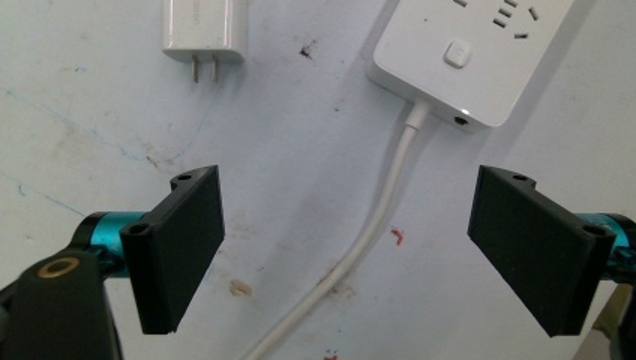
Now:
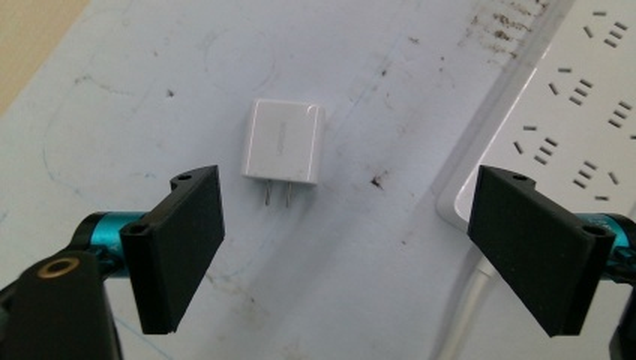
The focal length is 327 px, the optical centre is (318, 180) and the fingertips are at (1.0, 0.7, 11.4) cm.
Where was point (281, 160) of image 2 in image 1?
[198, 28]
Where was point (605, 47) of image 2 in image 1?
out of view
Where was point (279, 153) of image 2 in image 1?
[196, 22]
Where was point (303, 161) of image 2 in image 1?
[220, 26]
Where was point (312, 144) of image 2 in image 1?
[228, 10]
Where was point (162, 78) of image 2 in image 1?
out of view
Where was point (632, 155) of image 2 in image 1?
out of view
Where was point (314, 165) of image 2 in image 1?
[233, 32]
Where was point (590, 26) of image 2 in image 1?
out of view
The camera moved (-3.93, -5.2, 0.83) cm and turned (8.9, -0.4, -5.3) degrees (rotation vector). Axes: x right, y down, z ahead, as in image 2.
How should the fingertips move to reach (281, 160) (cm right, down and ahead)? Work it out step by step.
Same point in image 1: (198, 28)
Lens distortion: small
With the camera's turn undone = (198, 28) rotated by (-8.9, 0.4, 5.3) degrees = (219, 77)
Disparity in y = 77 − 160 = -83 px
Pixels from centre = 77 − 180 = -103 px
Depth = (focal length × move down − pixels from centre × move ahead) / disparity = (327 × (-5.2) − (-103) × 0.83) / (-83) = (-1700.4 − (-85.49)) / (-83) = -1614.91 / (-83) = 19.5 cm
Right of the camera = (x − centre x) × depth / focal length = (281 − 318) × 19.5 / 327 = -2.2 cm
Down from the camera = (y − centre y) × depth / focal length = (160 − 180) × 19.5 / 327 = -1.2 cm
Offset = (right, down, depth) − fingertips = (-2.2, -1.2, 19.5) − (1.0, 0.7, 11.4) = (-3.2, -1.9, 8.1) cm
Is that point where the fingertips would close? no
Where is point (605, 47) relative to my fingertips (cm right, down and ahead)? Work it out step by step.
Same point in image 1: out of view, so can't triangulate
Depth by eye ≈ 19.3 cm
Right of the camera ≈ 17.1 cm
Down from the camera ≈ -7.9 cm
Offset = (right, down, depth) − fingertips = (17.1, -7.9, 19.3) − (1.0, 0.7, 11.4) = (16.1, -8.6, 7.9) cm
Is that point where the fingertips would close? no
